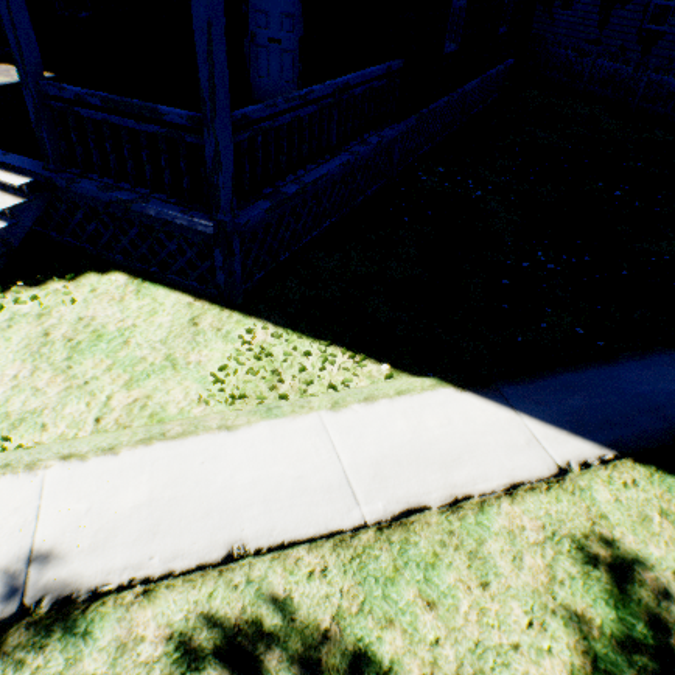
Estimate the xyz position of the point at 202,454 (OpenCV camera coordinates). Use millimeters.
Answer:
(-1095, 959, 4029)

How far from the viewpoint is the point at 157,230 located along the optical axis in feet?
19.3

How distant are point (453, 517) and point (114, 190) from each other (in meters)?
5.00

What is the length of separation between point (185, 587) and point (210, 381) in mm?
2063

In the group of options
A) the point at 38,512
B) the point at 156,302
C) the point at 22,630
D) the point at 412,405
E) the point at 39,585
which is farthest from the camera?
the point at 156,302

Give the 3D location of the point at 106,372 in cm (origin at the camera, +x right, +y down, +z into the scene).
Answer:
(-227, 35, 487)

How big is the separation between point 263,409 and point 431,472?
155 cm

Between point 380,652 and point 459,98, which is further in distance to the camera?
point 459,98

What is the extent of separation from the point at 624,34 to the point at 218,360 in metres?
22.2

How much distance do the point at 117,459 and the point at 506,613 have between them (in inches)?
120

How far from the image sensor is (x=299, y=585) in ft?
10.6

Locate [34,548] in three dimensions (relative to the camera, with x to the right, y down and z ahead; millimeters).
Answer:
(-2035, 1420, 3324)

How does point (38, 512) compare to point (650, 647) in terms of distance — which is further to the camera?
point (38, 512)

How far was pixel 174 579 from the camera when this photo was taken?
3218mm

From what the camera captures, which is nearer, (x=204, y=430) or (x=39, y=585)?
(x=39, y=585)

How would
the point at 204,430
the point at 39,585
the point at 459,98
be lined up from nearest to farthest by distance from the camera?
the point at 39,585 < the point at 204,430 < the point at 459,98

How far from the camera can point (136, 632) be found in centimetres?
295

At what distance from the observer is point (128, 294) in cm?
596

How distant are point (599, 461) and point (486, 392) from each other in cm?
112

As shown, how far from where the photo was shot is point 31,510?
139 inches

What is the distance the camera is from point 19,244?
674 centimetres

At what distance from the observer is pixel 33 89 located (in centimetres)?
548

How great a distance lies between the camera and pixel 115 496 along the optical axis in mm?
3673
